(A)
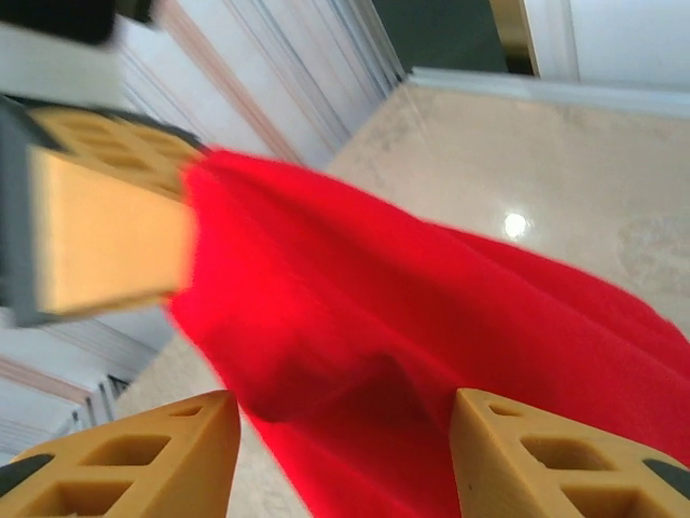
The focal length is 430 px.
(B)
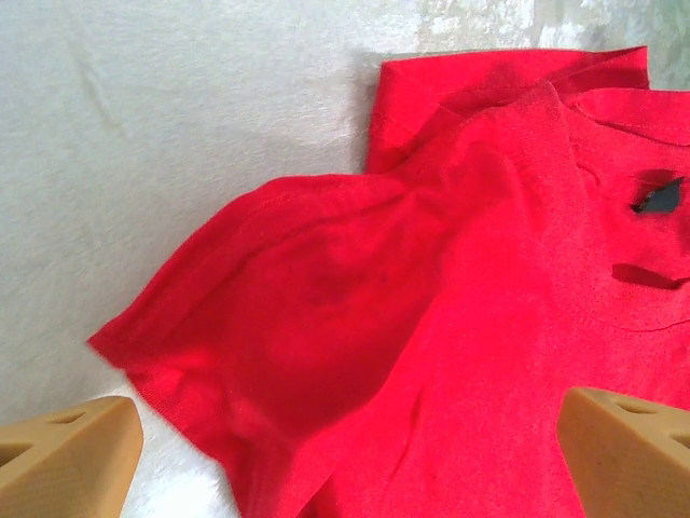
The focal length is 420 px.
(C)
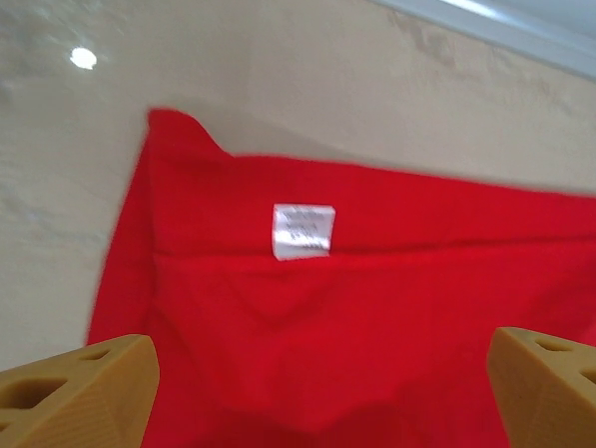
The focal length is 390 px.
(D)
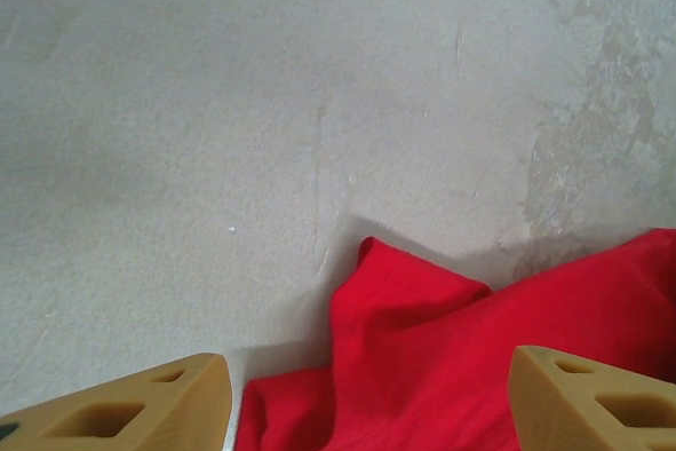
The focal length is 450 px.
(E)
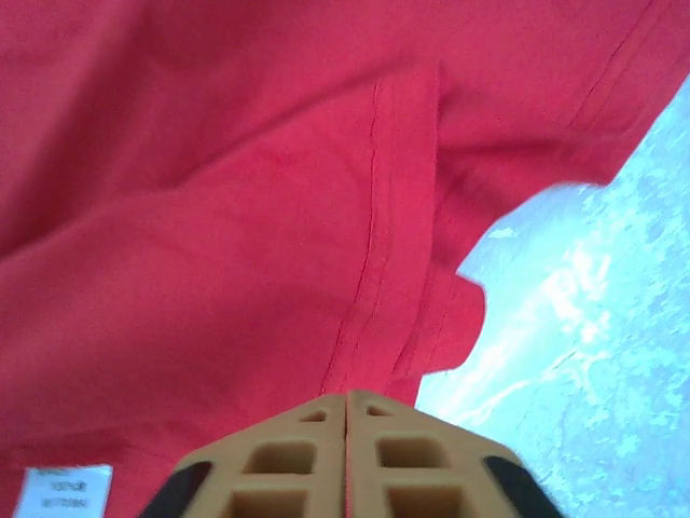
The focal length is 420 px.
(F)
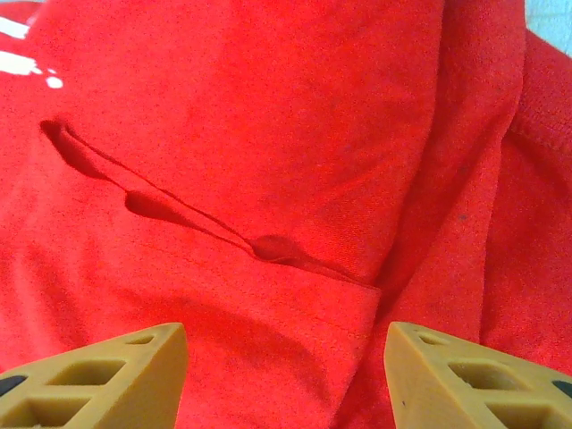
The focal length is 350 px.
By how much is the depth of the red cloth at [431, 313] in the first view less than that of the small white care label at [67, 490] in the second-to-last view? 70mm.
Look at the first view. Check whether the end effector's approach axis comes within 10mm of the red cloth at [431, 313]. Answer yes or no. No.
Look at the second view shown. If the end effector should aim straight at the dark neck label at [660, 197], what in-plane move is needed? Right: 132mm, up: 18mm.
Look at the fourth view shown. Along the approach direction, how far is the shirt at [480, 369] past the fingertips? Approx. 76mm.
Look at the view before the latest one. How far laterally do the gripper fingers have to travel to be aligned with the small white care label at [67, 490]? Left: 110mm.
